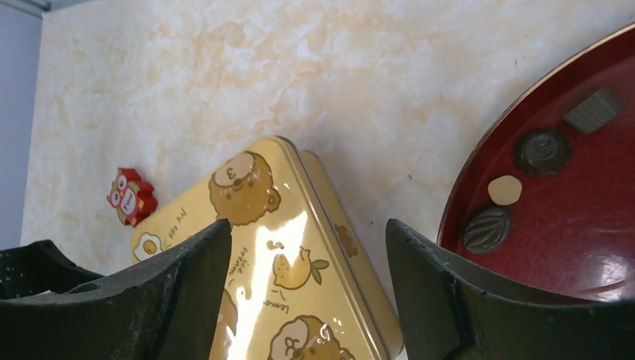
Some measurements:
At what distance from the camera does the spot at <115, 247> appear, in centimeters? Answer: about 42.1 centimeters
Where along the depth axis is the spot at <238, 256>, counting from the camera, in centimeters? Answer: about 23.6 centimeters
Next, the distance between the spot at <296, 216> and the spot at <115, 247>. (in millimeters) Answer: about 330 millimeters
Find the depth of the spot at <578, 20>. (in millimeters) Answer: about 192 millimeters
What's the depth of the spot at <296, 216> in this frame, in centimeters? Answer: about 21.6 centimeters
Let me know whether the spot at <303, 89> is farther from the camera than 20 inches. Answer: no
